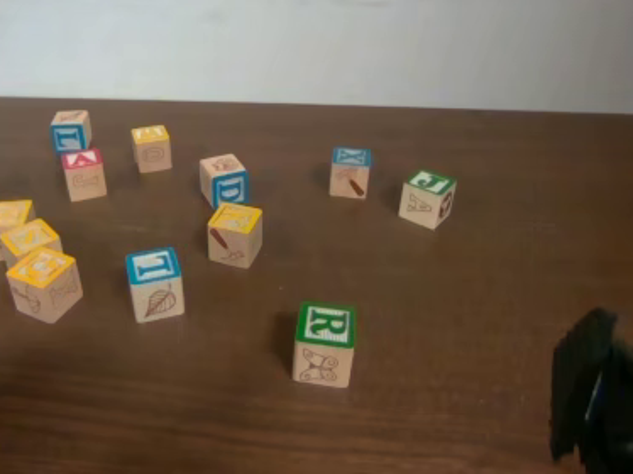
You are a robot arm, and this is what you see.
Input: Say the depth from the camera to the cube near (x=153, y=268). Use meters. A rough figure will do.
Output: Along the camera's viewing axis, the cube near (x=153, y=268) is 0.33 m out.
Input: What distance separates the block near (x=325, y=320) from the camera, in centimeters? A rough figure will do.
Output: The range from the camera to the block near (x=325, y=320) is 29 cm.
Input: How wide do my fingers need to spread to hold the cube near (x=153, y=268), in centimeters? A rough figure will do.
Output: The cube near (x=153, y=268) has a width of 3 cm.
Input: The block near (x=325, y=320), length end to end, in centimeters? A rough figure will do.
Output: The span of the block near (x=325, y=320) along its longest direction is 4 cm.
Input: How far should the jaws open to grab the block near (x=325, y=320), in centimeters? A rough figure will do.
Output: To grasp the block near (x=325, y=320), the gripper must open about 3 cm.
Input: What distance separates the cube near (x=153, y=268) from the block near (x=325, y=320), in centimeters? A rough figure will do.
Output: Straight-line distance, the cube near (x=153, y=268) to the block near (x=325, y=320): 11 cm.
